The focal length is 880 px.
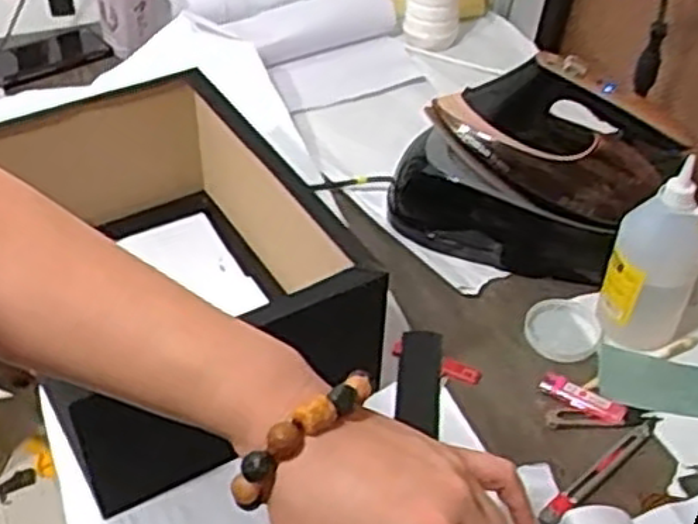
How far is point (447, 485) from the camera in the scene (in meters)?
0.366

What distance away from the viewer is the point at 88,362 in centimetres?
37.6

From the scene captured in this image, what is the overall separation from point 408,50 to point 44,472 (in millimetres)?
1007

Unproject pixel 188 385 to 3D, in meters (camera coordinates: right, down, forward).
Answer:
(-0.068, 0.053, 0.372)

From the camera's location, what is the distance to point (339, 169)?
3.374 feet

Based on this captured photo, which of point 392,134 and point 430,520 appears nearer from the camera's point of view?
point 430,520

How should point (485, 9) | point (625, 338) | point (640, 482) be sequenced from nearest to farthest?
point (640, 482) < point (625, 338) < point (485, 9)

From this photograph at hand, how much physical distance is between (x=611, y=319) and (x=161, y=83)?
512 millimetres

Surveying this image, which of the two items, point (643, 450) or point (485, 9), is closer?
point (643, 450)

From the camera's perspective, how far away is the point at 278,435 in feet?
1.191

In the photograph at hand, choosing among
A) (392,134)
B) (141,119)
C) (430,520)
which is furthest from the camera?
(392,134)

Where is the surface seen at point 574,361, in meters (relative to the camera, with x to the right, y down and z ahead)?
(0.215, 0.095, 0.839)

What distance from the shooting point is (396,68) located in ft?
3.938

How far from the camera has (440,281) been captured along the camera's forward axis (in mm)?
906

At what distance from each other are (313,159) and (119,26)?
376 millimetres

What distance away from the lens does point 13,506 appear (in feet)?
5.066

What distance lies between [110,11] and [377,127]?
425 mm

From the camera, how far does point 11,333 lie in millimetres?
372

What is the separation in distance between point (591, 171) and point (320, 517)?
0.614 m

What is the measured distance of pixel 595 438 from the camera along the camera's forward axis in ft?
2.510

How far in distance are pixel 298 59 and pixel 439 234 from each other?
15.28 inches

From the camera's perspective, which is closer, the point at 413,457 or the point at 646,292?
the point at 413,457

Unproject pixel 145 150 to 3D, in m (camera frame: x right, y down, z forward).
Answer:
(-0.230, -0.127, 0.998)
